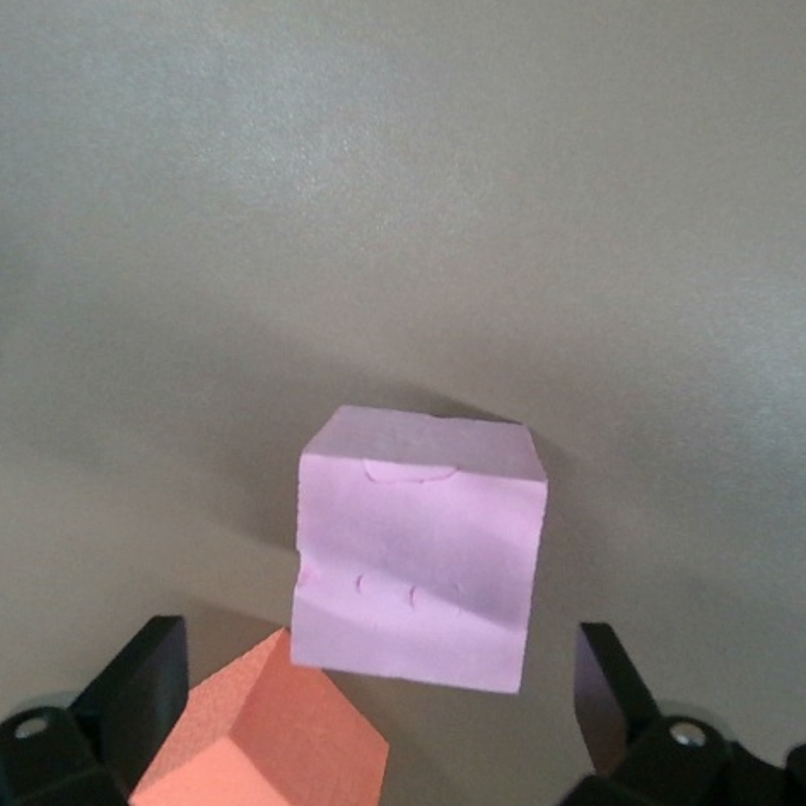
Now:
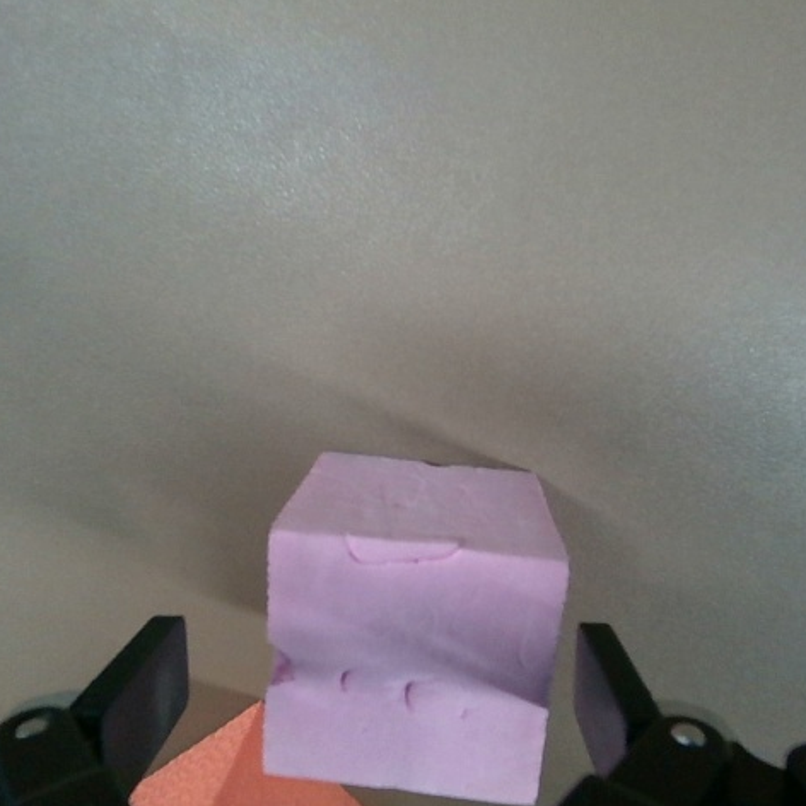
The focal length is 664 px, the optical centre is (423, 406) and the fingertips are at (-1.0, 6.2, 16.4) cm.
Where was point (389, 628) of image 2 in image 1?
[397, 538]
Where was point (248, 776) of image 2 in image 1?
[274, 679]
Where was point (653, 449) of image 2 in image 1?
[629, 406]
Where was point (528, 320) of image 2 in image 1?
[521, 291]
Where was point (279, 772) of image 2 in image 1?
[305, 663]
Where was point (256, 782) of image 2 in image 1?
[282, 684]
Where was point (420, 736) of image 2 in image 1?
[422, 633]
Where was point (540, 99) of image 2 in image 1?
[533, 100]
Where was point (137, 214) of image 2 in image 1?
[185, 197]
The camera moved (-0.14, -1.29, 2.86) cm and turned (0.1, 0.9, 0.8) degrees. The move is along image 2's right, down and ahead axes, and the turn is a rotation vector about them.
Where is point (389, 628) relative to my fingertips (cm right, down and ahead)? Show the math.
Match in image 1: (397, 538)
Lens distortion: small
Corrected for the turn = (397, 538) rotated by (-0.1, -0.9, -0.8) degrees = (388, 540)
Disparity in y = 540 − 628 = -88 px
Pixels from centre = 540 − 406 = 134 px
Depth = (focal length × move down − pixels from centre × move ahead) ÷ disparity = (664 × (-1.29) − 134 × 2.86) ÷ (-88) = (-856.56 − 383.24) ÷ (-88) = -1239.8 ÷ (-88) = 14.1 cm
Right of the camera = (x − centre x) × depth ÷ focal length = (389 − 423) × 14.1 ÷ 664 = -0.7 cm
Down from the camera = (y − centre y) × depth ÷ focal length = (628 − 406) × 14.1 ÷ 664 = 4.7 cm
From the fingertips = (right, down, depth) − fingertips = (-0.7, 4.7, 14.1) − (-1.0, 6.2, 16.4) = (0.3, -1.5, -2.3) cm
Between the fingers? maybe
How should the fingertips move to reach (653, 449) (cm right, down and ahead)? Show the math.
Match in image 1: (629, 406)
Lens distortion: small
Corrected for the turn = (629, 406) rotated by (-0.1, -0.9, -0.8) degrees = (618, 404)
Disparity in y = 404 − 449 = -45 px
Pixels from centre = 404 − 406 = -2 px
Depth = (focal length × move down − pixels from centre × move ahead) ÷ disparity = (664 × (-1.29) − (-2) × 2.86) ÷ (-45) = (-856.56 − (-5.72)) ÷ (-45) = -850.84 ÷ (-45) = 18.9 cm
Right of the camera = (x − centre x) × depth ÷ focal length = (653 − 423) × 18.9 ÷ 664 = 6.5 cm
Down from the camera = (y − centre y) × depth ÷ focal length = (449 − 406) × 18.9 ÷ 664 = 1.2 cm
From the fingertips = (right, down, depth) − fingertips = (6.5, 1.2, 18.9) − (-1.0, 6.2, 16.4) = (7.5, -5.0, 2.5) cm
Between the fingers? no
